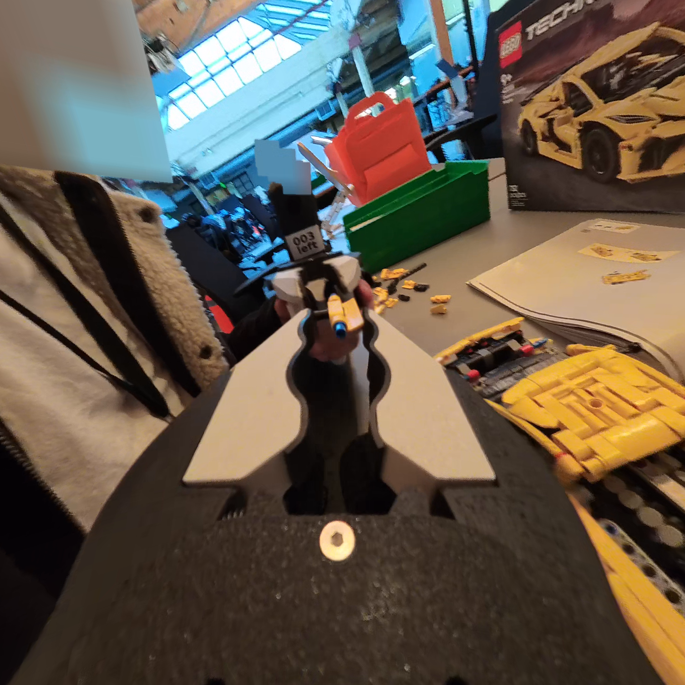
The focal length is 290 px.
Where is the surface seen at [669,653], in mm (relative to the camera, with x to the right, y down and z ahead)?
(109, 103, 96)

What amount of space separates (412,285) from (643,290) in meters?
0.280

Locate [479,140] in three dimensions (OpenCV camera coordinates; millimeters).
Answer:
(479, -707, 1004)

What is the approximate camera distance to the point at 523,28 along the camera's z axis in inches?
15.32

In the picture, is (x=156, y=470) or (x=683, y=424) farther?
(x=683, y=424)

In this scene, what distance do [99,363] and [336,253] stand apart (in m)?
0.226

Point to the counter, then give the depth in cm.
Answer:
[482,233], 52.9 cm

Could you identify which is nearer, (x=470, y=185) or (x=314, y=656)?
(x=314, y=656)

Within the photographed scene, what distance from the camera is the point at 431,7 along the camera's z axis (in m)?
3.693

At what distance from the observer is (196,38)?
3.751 metres

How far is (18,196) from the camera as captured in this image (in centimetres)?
23.1

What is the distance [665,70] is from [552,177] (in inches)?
6.22

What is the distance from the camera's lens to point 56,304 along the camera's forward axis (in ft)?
0.740

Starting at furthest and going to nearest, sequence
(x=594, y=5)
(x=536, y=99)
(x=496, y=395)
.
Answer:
(x=536, y=99), (x=594, y=5), (x=496, y=395)

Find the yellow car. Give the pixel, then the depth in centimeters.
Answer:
(593, 407), 14.7 centimeters

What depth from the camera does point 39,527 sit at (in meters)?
0.153

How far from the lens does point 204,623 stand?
0.041 metres

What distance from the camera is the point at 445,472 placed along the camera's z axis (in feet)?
0.210

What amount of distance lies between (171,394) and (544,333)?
1.252ft
